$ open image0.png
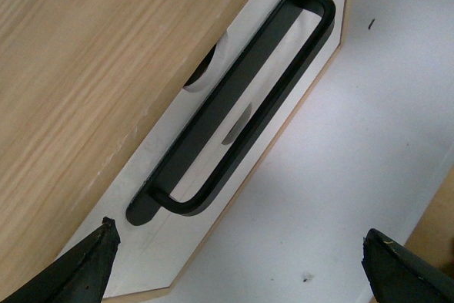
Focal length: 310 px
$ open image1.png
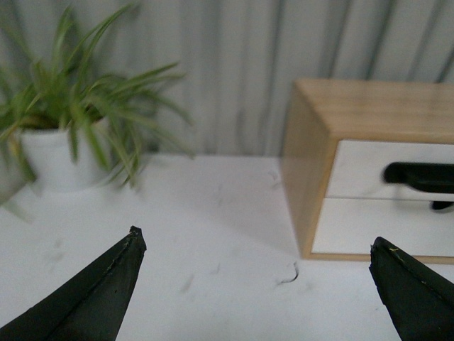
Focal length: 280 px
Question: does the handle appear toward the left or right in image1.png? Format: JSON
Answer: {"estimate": "right"}

